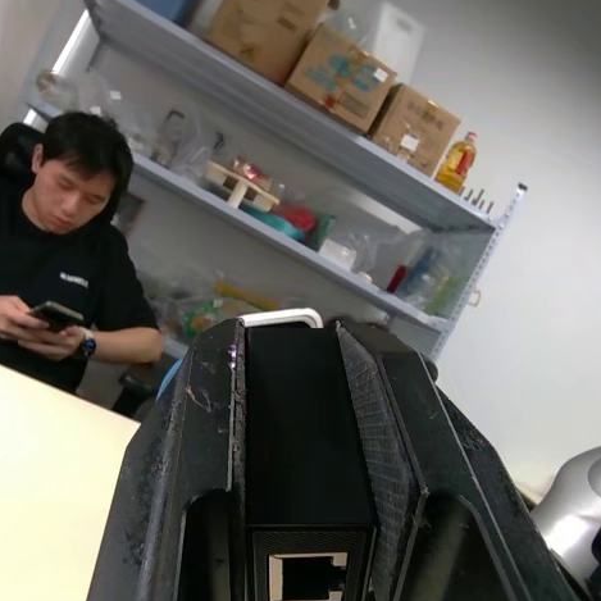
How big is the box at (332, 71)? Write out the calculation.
Real size: about 25.8 cm
Edges: (302, 54), (382, 100)
Apparent size = sqrt((382 - 302)^2 + (100 - 54)^2) = 92 px
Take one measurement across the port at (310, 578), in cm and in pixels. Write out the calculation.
Real size: about 1.0 cm
Edges: (269, 578), (345, 578)
Apparent size = 345 - 269 = 76 px
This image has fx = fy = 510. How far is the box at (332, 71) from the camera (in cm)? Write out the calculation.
Depth = focal length * real size / apparent size = 510 * 25.8 / 92 = 143.0 cm
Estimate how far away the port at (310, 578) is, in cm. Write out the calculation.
Depth = focal length * real size / apparent size = 510 * 1.0 / 76 = 6.7 cm
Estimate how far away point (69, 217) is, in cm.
102.2
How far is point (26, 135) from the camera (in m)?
1.08
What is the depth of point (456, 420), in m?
0.07
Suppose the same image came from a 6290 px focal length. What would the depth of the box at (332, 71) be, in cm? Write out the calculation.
Depth = focal length * real size / apparent size = 6290 * 25.8 / 92 = 1763.9 cm
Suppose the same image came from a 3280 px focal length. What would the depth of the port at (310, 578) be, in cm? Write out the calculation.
Depth = focal length * real size / apparent size = 3280 * 1.0 / 76 = 43.2 cm
